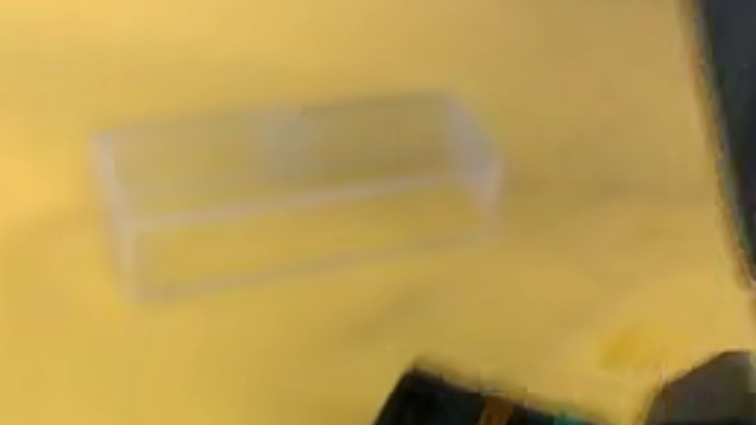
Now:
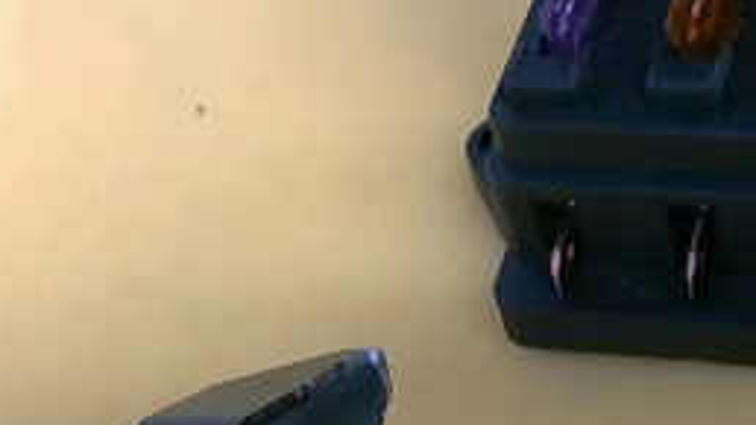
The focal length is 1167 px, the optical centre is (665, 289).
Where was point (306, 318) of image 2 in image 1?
out of view
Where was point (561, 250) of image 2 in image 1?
out of view
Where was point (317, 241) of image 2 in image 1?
out of view
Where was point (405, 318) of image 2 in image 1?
out of view
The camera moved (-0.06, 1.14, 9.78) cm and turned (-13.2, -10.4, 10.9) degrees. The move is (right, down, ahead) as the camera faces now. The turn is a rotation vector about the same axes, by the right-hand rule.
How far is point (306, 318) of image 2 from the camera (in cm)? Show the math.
In image 1: out of view, so can't triangulate
Estimated depth ≈ 14.1 cm
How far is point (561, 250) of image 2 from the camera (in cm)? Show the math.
In image 1: out of view, so can't triangulate
Estimated depth ≈ 12.8 cm
